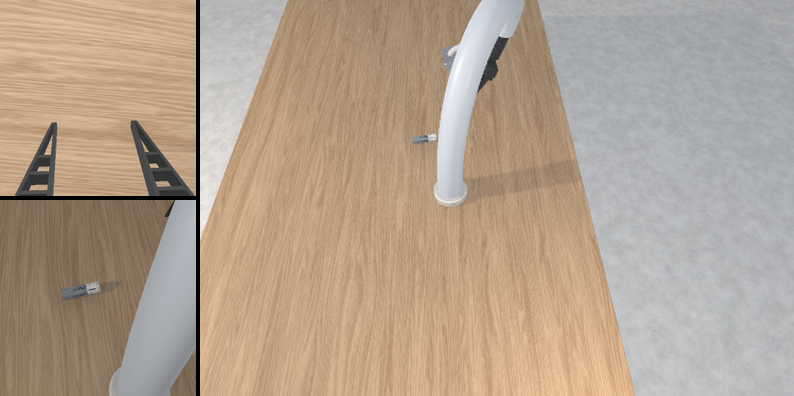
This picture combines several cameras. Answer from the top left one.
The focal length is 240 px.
The spot at pixel (171, 157) or the spot at pixel (22, 50): which one is farther away from the camera? -> spot at pixel (171, 157)
The spot at pixel (38, 19) or the spot at pixel (132, 174): which one is farther away from the camera? -> spot at pixel (132, 174)
Give me the range from the camera to the spot at pixel (50, 98). Report lengths in m. -> 0.257
Camera distance of the spot at pixel (104, 90), in m? -> 0.265
Please tell me the depth of the spot at pixel (110, 67) as seen from the camera. Report lengths in m. -> 0.258
Distance between the spot at pixel (104, 90) and the spot at pixel (132, 174) please
Report lengths in m. -> 0.114
Roughly how far is the spot at pixel (171, 157) from the spot at pixel (22, 50) in the actual scene, in m? -> 0.217
